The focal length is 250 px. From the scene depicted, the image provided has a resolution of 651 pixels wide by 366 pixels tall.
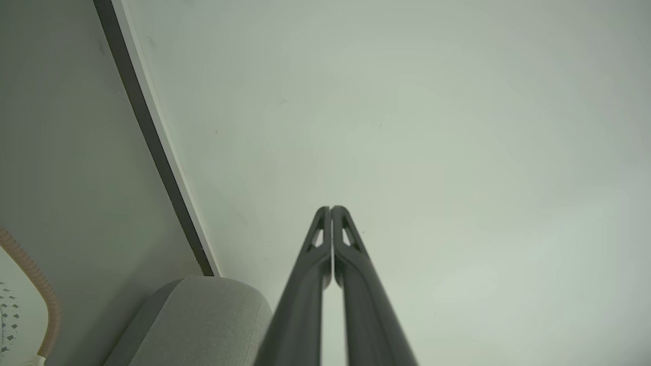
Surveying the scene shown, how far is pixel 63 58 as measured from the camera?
42.8 cm

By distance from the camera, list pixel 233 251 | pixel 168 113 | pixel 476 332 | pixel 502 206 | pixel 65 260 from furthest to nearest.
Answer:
1. pixel 476 332
2. pixel 233 251
3. pixel 502 206
4. pixel 168 113
5. pixel 65 260

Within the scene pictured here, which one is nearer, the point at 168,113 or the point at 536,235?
the point at 168,113

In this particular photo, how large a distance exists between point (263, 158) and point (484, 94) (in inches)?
21.85

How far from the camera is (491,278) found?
0.904 metres

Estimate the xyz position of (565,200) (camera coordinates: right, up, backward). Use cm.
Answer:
(69.8, -2.0, -69.4)

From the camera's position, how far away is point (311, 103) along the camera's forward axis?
1.908ft

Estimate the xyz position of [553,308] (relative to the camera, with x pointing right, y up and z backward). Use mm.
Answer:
(963, -487, -1000)

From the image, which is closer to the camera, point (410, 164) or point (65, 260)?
point (65, 260)

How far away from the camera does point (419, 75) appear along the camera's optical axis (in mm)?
539

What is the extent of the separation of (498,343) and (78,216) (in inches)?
65.13

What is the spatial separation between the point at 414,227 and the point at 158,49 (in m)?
0.816

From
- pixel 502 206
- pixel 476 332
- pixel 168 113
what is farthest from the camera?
pixel 476 332

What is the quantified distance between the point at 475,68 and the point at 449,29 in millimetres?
103

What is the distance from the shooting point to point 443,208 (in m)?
0.734

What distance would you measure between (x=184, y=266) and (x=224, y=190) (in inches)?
12.77

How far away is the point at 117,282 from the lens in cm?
56.5

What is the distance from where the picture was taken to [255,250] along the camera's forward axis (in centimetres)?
86.9

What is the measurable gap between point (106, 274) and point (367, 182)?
0.665m

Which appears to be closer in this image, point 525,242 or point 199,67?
point 199,67

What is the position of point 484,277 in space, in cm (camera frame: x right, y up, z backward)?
(58.8, -30.9, -89.9)

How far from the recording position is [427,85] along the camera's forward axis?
549 mm

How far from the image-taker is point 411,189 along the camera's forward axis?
70.5 centimetres
